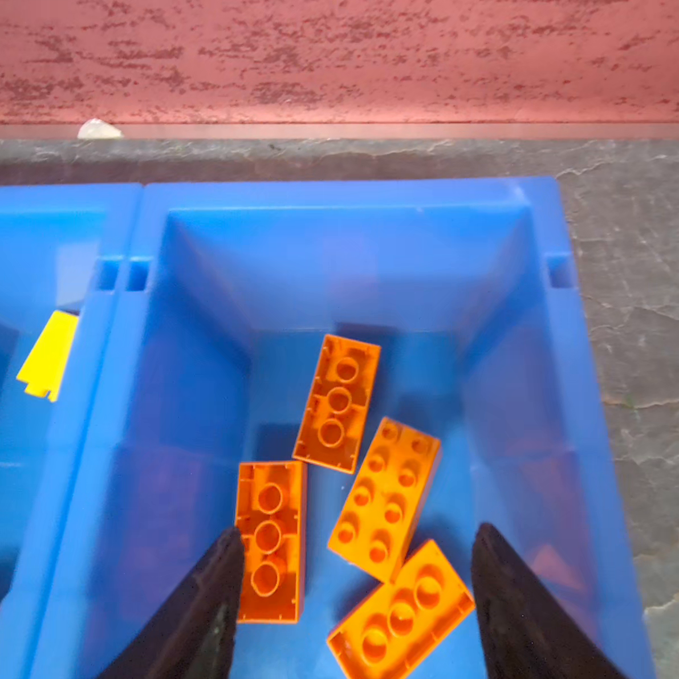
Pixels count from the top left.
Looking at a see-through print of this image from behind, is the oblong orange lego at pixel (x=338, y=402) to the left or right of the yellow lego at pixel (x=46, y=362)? Left
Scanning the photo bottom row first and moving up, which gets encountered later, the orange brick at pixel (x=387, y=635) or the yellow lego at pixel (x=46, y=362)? The yellow lego
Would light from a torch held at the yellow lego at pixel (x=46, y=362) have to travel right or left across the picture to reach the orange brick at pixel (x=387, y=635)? Right
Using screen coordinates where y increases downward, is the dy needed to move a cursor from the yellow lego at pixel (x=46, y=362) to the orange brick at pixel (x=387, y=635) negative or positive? Positive
